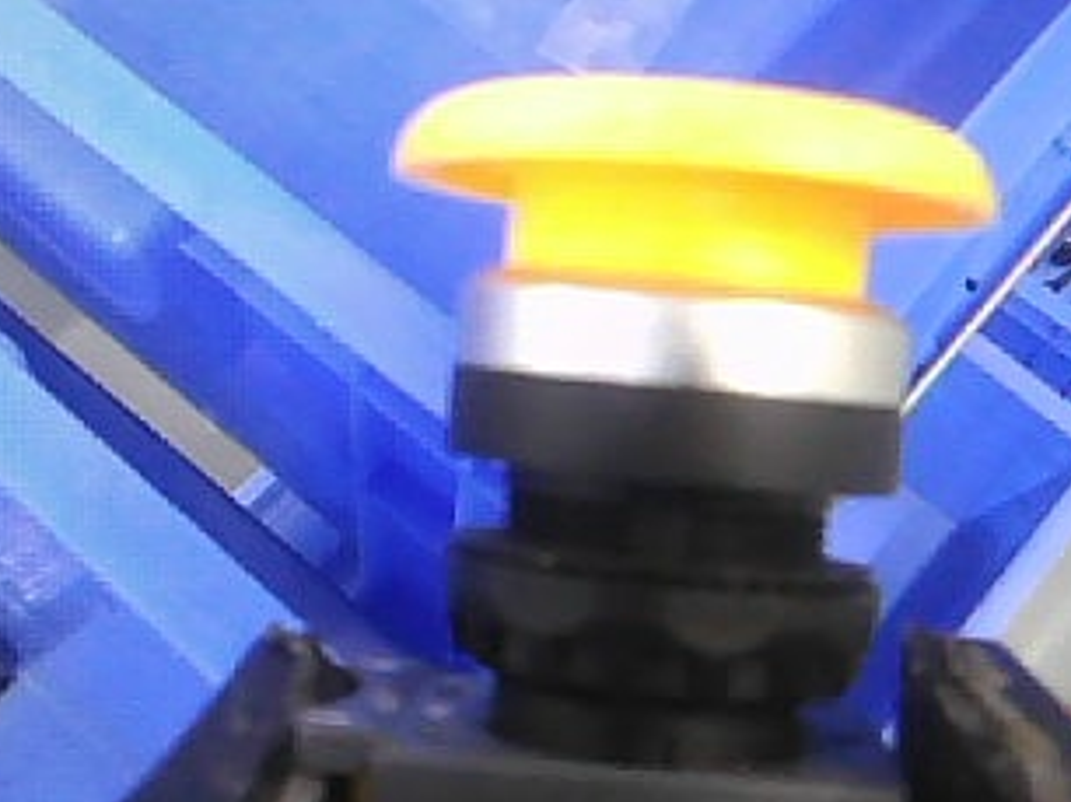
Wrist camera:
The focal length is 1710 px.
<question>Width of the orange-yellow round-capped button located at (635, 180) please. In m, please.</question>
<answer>The orange-yellow round-capped button located at (635, 180): about 0.012m.</answer>
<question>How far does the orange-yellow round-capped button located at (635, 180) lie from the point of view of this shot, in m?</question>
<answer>Maybe 0.095m.</answer>
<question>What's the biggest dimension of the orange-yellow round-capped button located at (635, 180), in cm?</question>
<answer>Roughly 3.5cm.</answer>
